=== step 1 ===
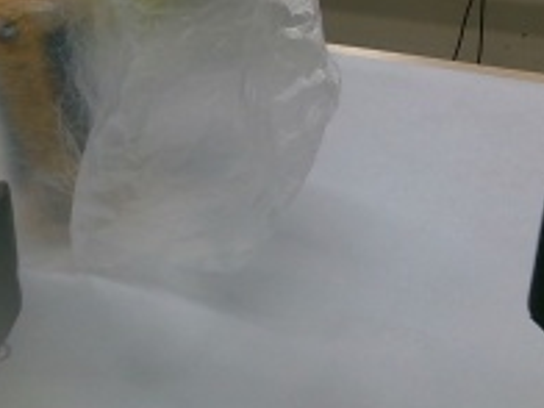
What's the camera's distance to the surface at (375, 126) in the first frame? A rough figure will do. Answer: around 40cm
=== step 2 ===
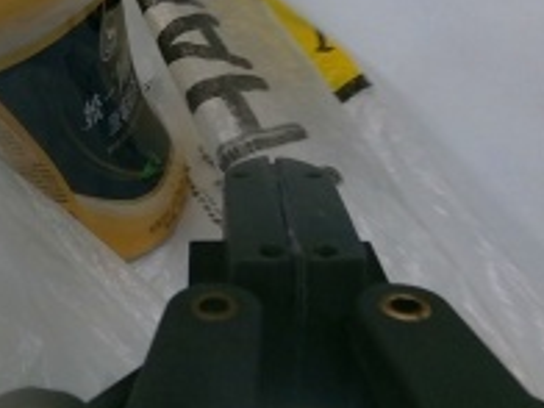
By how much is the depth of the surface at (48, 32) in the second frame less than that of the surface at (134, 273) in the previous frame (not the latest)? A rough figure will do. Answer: 15cm
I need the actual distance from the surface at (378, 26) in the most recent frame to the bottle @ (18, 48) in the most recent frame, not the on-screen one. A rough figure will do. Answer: around 20cm
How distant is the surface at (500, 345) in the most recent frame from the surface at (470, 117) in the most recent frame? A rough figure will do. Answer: around 9cm
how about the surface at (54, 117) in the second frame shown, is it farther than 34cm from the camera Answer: no
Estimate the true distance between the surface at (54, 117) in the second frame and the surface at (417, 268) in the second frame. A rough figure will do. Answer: around 14cm
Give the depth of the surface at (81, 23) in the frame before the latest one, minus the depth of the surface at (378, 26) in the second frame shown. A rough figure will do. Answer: -4cm
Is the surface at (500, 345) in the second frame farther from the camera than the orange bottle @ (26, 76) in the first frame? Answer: no
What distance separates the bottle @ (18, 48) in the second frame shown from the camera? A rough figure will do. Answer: around 13cm
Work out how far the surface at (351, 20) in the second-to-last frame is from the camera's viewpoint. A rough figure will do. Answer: around 164cm
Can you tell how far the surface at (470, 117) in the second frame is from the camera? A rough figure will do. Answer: around 25cm
